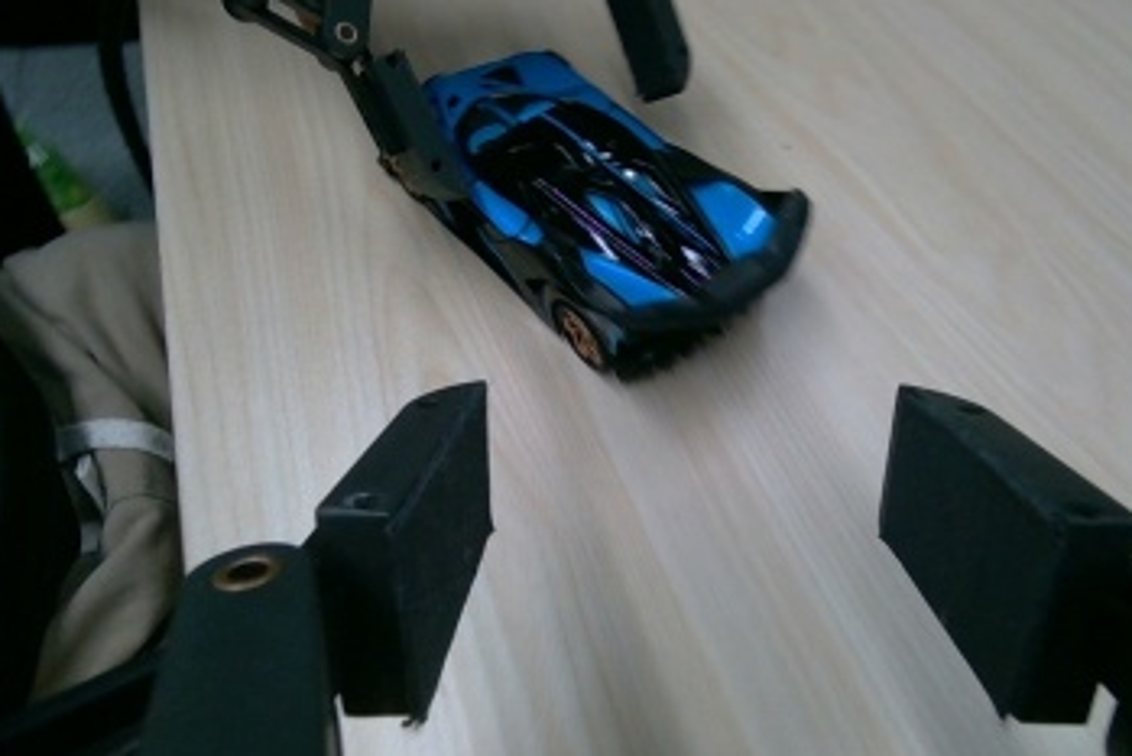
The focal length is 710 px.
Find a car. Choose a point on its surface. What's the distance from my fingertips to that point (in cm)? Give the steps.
Where the fingertips would meet: at (673, 433), depth ≈ 11.2 cm
Car: at (627, 235), depth ≈ 18.9 cm
Ahead = object depth - fingertip depth = 18.9 - 11.2 = 7.7 cm
Right of the fingertips ≈ -0.6 cm
Down from the fingertips ≈ -4.7 cm
Straight-line distance = sqrt(ahead^2 + right^2 + down^2) = sqrt(7.7^2 + (-0.6)^2 + (-4.7)^2) = 9.0 cm
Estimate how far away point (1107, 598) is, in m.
0.069
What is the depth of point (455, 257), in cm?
22.1
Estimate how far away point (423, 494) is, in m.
0.076
